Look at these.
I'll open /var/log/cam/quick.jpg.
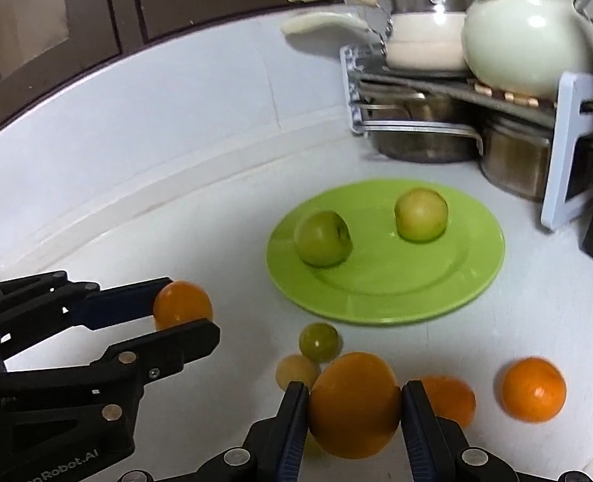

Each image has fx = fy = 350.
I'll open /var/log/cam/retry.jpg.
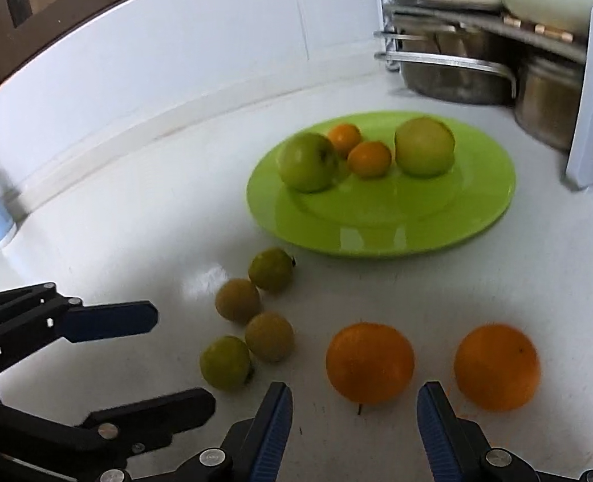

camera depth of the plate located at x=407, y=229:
22.3cm.
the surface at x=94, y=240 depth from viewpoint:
35.4cm.
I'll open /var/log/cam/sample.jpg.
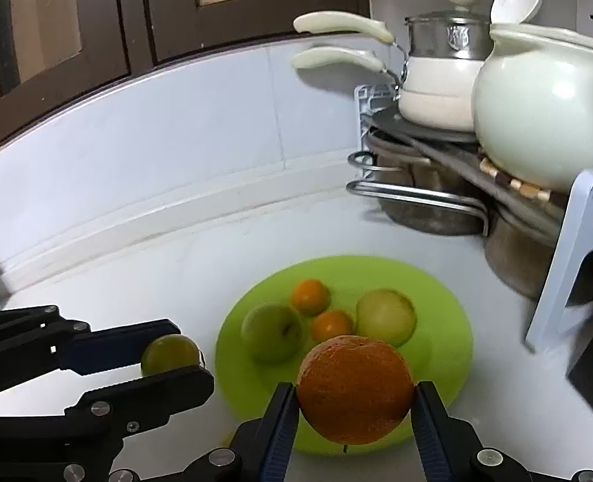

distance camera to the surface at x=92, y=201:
51.0cm.
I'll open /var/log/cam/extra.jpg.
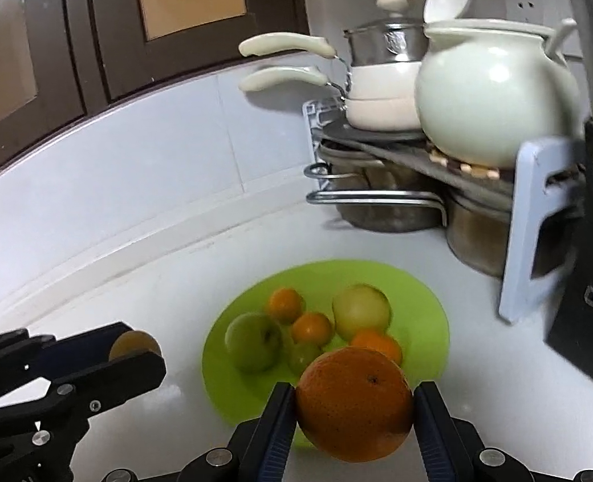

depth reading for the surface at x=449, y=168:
28.6cm.
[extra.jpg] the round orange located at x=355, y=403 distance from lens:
9.7cm.
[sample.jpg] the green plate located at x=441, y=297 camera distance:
30.0cm.
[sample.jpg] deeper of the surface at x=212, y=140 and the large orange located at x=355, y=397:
The surface at x=212, y=140.
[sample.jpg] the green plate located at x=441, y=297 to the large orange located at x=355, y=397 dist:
23.1cm.
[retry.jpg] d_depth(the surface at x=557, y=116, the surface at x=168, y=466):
11.0cm.
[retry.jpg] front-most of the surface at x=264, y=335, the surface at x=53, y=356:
The surface at x=264, y=335.
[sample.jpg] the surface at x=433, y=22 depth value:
32.8cm.
